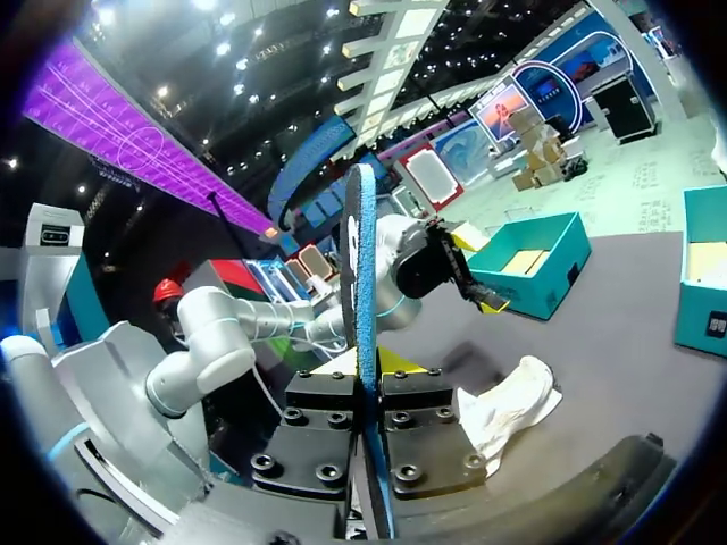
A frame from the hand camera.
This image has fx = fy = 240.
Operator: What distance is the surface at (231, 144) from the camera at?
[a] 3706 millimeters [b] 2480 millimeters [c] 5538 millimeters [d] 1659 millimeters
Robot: [c] 5538 millimeters
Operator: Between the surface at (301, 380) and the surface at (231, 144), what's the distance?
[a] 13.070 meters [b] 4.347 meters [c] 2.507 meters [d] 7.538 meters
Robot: [d] 7.538 meters
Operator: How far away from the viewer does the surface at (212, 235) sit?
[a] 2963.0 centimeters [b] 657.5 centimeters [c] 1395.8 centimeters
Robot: [b] 657.5 centimeters
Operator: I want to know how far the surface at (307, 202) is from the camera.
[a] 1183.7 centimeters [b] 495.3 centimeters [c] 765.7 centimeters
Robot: [c] 765.7 centimeters
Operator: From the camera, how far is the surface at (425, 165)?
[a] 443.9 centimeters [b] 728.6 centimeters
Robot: [b] 728.6 centimeters
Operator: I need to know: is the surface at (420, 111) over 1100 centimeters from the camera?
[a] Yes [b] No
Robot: [b] No
